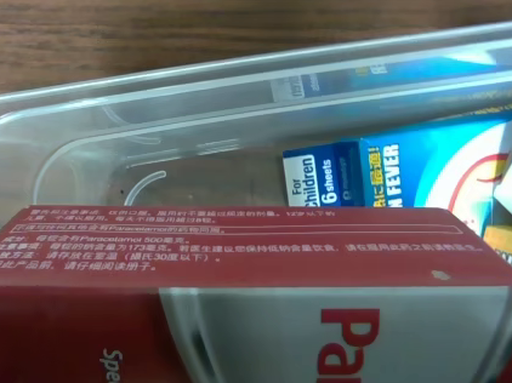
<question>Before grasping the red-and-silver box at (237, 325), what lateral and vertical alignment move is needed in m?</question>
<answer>Right by 0.002 m, up by 0.030 m.</answer>
